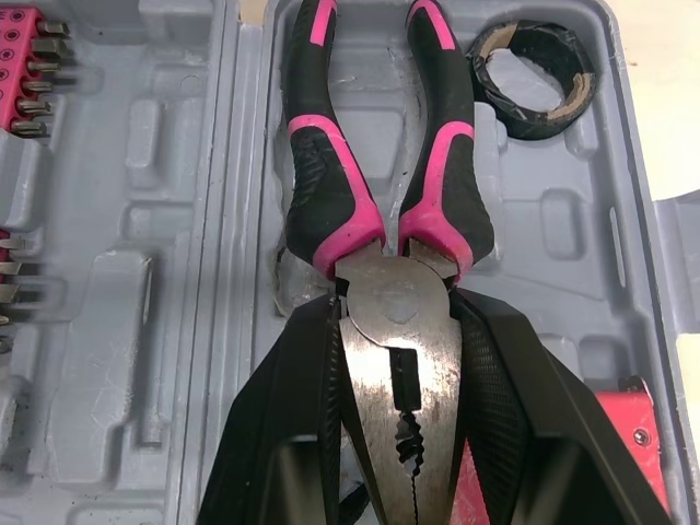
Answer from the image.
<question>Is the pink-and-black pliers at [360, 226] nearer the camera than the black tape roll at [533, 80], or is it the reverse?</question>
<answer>The pink-and-black pliers</answer>
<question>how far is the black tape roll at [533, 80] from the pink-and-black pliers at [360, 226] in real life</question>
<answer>10.6 centimetres</answer>
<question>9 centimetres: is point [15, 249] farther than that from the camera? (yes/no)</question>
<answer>Yes</answer>
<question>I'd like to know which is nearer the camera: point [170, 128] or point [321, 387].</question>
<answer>Point [321, 387]</answer>
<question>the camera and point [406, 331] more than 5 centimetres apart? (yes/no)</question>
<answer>Yes</answer>
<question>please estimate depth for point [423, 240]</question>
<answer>9.8 centimetres</answer>
